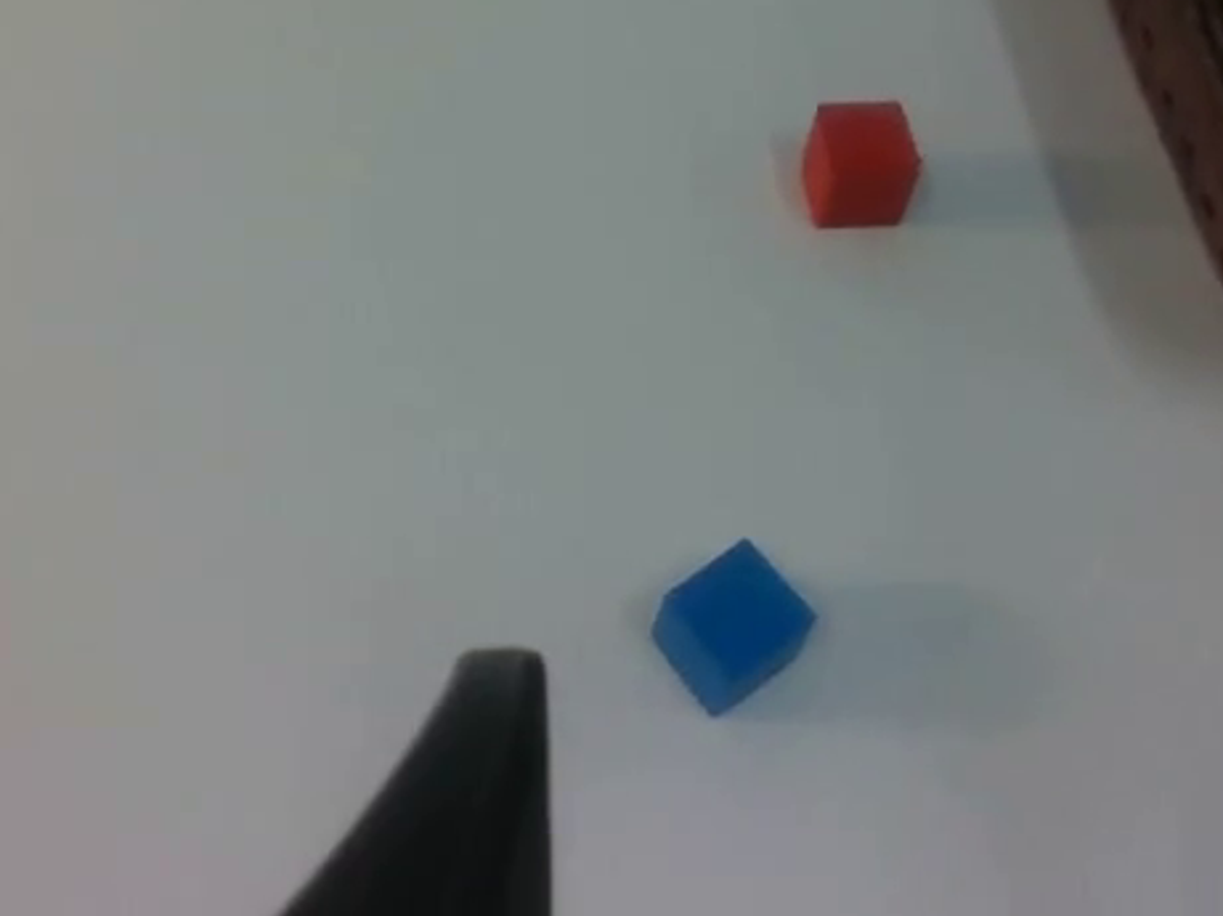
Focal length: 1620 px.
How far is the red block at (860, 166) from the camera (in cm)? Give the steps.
Physical span ≈ 3.8 cm
Opposite edges: (857, 105), (863, 225)
Apparent span = √((863 - 857)² + (225 - 105)²) = 120 px
Distance = focal length · physical span / apparent span = 1620 · 3.8 / 120 = 51.3 cm
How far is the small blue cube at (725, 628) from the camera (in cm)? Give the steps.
Physical span ≈ 3.7 cm
Opposite edges: (674, 670), (784, 582)
Apparent span = √((784 - 674)² + (670 - 582)²) = 141 px
Distance = focal length · physical span / apparent span = 1620 · 3.7 / 141 = 42.5 cm
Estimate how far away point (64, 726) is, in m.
0.41
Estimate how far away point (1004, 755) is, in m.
0.43
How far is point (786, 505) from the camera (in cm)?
46.6
